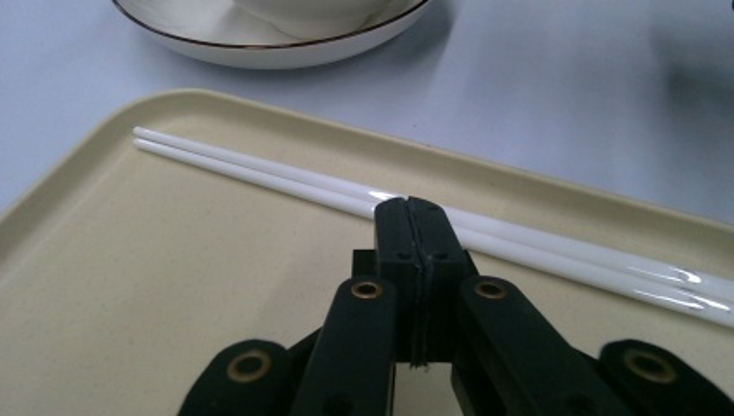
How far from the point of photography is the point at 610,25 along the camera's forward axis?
0.675ft

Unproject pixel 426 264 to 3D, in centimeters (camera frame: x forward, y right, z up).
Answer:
(7.1, 1.1, -1.1)

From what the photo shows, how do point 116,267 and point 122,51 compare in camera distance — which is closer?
point 116,267

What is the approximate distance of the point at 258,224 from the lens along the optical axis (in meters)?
0.138

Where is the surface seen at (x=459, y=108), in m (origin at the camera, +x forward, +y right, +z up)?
(0.174, 0.043, 0.046)

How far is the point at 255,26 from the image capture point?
0.201m

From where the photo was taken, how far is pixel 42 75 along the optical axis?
188mm

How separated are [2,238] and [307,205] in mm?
104

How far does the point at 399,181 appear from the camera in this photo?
14.7 centimetres

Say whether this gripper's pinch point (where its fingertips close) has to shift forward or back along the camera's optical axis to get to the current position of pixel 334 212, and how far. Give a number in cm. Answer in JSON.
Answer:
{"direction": "forward", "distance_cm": 2.7}

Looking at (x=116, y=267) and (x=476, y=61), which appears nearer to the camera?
(x=116, y=267)

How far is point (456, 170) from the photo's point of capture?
14.3cm

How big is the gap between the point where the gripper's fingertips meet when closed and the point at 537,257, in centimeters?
5.1

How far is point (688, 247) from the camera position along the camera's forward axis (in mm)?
126

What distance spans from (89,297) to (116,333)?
1.8 cm

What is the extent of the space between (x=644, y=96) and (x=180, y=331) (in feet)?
0.715

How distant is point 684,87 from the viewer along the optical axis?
0.585ft

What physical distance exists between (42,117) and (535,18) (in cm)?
25.6

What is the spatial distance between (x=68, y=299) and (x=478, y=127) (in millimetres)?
168

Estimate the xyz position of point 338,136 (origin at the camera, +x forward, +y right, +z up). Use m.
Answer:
(0.151, -0.012, 0.029)

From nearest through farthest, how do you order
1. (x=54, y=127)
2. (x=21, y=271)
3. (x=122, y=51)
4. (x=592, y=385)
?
(x=592, y=385)
(x=21, y=271)
(x=54, y=127)
(x=122, y=51)

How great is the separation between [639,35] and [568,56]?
4.6 centimetres

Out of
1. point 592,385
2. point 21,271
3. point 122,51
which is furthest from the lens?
point 122,51

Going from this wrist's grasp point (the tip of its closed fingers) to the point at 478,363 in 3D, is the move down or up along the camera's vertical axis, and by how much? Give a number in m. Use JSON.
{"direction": "down", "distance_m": 0.020}

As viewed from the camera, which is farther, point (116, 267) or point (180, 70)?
point (180, 70)

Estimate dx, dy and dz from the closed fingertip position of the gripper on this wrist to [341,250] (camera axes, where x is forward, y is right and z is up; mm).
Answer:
(18, -18, -7)

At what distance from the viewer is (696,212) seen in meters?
0.142
